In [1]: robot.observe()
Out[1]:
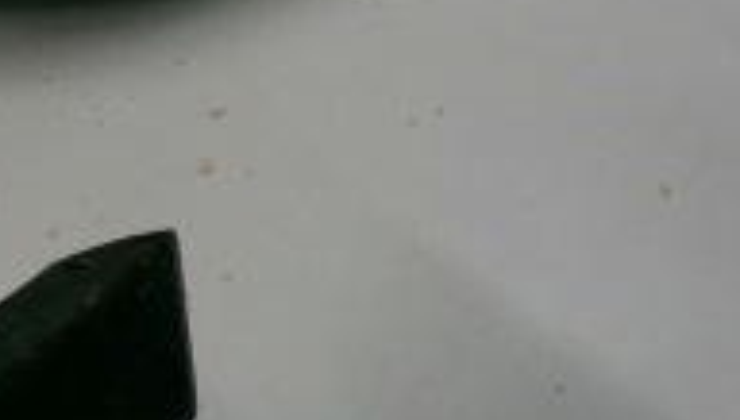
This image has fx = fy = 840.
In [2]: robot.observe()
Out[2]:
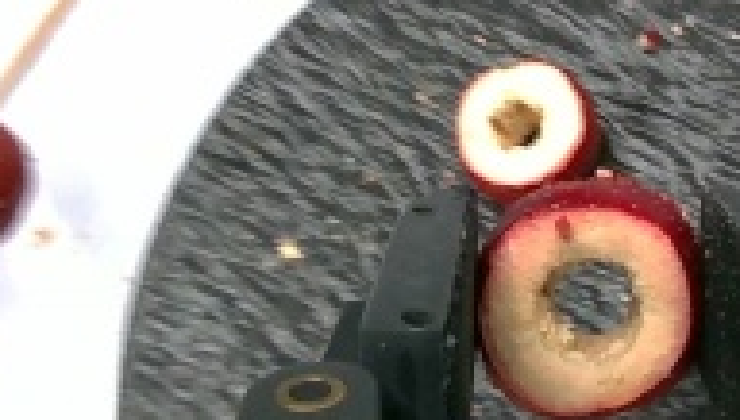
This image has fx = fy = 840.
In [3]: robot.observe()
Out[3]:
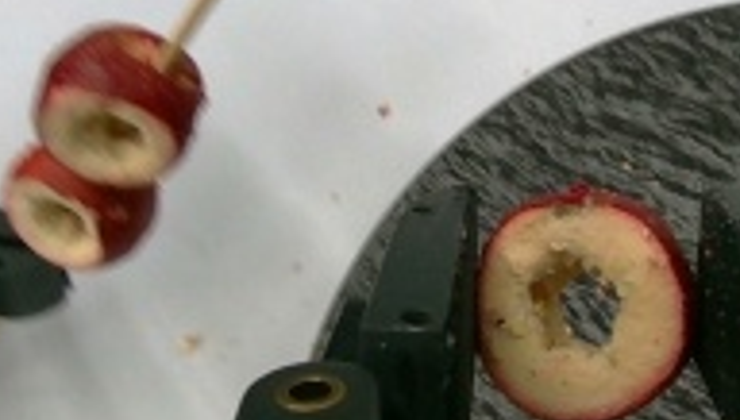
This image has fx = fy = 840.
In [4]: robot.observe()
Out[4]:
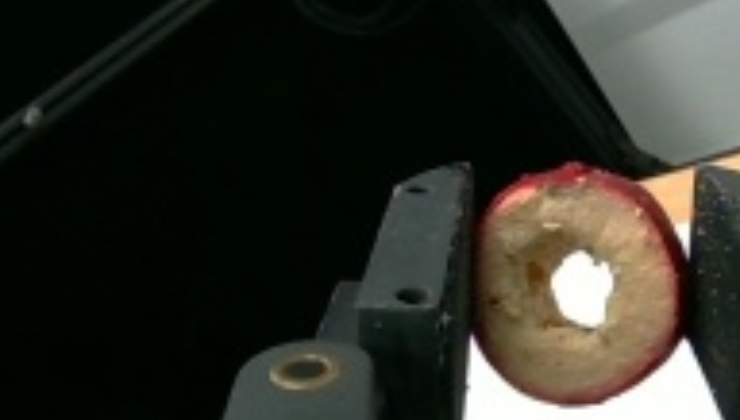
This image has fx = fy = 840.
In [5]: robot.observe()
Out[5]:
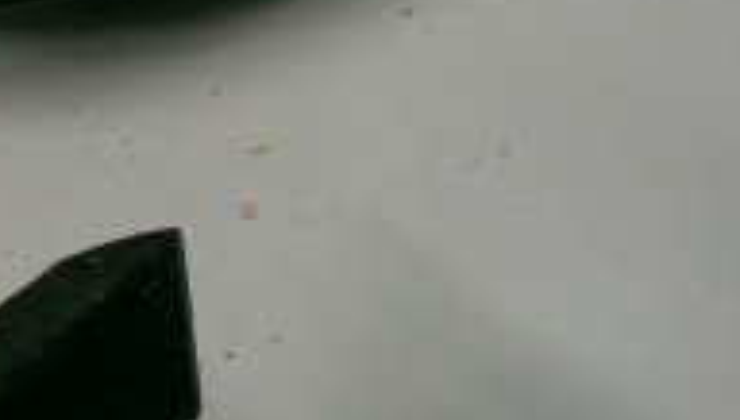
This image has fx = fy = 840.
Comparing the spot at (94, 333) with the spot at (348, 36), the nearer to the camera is the spot at (94, 333).
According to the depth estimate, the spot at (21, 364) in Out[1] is 0.070m from the camera.
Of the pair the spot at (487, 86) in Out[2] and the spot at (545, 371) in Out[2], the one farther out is the spot at (487, 86) in Out[2].
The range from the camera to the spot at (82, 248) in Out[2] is 0.247m.
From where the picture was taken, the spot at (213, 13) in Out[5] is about 0.181m away.
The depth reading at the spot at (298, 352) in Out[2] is 0.188m.
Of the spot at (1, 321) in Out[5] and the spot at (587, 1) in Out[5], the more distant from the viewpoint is the spot at (587, 1) in Out[5].
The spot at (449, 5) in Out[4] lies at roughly 1.587m from the camera.
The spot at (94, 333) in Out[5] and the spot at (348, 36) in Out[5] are 0.100m apart.
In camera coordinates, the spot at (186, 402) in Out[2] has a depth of 0.190m.
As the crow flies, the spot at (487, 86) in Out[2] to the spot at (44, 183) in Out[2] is 0.151m.
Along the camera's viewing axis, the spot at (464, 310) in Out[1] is 0.129m out.
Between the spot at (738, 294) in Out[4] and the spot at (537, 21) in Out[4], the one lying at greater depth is the spot at (537, 21) in Out[4].
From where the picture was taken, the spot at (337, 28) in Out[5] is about 0.167m away.
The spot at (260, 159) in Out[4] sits 1.465m from the camera.
